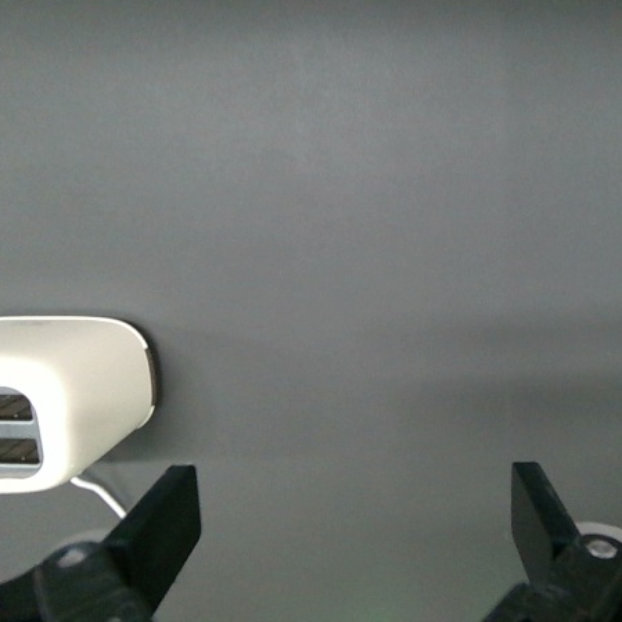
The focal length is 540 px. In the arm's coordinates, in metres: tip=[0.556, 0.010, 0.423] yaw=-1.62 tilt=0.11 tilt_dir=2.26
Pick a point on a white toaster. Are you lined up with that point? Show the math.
White toaster: at (40, 401)
Going straight down, the gripper lands at: (411, 292)
Error right in the image ≈ -0.307 m
Error up in the image ≈ -0.064 m
Image right, in the arm's axes = (cos(yaw), sin(yaw)) = (cos(-1.62), sin(-1.62)) = (-0.049, -0.999)
Image up, in the arm's axes = (-sin(yaw), cos(yaw)) = (0.999, -0.049)
Move = error right × image right + error up × image up = -0.307 × (-0.049, -0.999) + (-0.064) × (0.999, -0.049) = (-0.049, 0.310) m
Target = tip + move = (0.556, 0.010) + (-0.049, 0.310) = (0.507, 0.320) m
Distance to move = √((-0.049)² + 0.310²) = 0.314 m
Lined up (within 0.02 m)? 0.314 ≥ 0.02, so no
